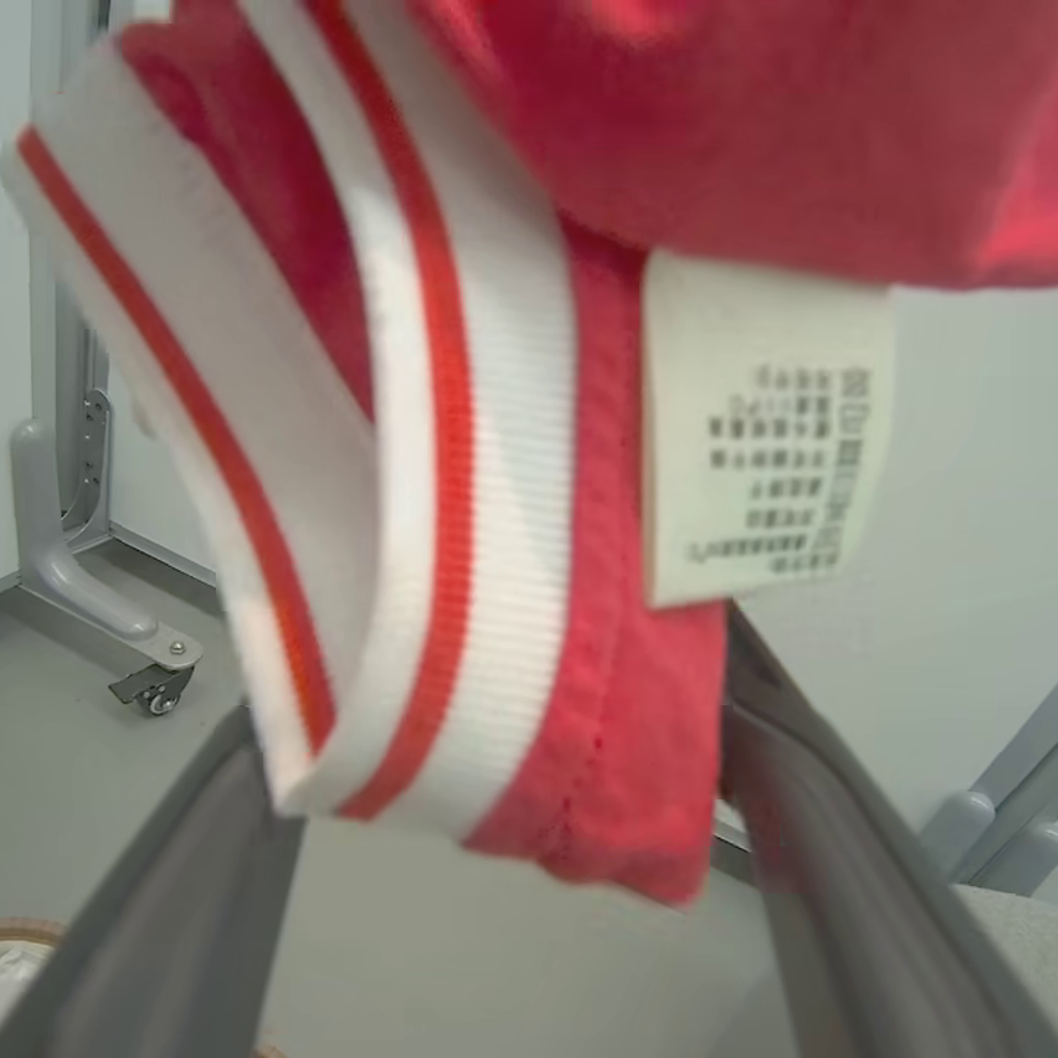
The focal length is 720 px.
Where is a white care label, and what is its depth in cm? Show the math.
Position in the image: (742, 347)
Edges: (766, 586), (768, 270)
Size in pixels = sqrt((768 - 766)**2 + (586 - 270)**2) = 316 px
True size ~ 3.5 cm
Distance = focal length * true size / size in pixels = 720 * 3.5 / 316 = 8.0 cm
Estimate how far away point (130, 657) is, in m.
0.791
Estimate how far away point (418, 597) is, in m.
0.068
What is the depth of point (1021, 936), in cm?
36.5
